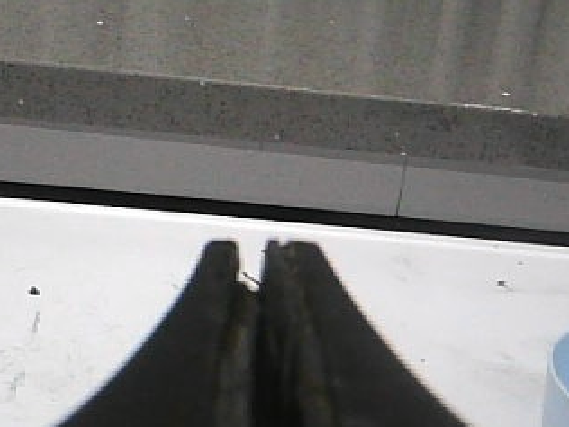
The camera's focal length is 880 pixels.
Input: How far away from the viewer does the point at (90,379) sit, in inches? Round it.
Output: About 17 inches.
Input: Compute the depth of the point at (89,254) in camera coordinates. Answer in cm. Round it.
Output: About 54 centimetres.
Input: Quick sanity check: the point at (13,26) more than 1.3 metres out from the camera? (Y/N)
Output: N.
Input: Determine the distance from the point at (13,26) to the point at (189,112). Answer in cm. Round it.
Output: About 16 centimetres.
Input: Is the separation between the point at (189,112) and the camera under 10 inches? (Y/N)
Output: N.
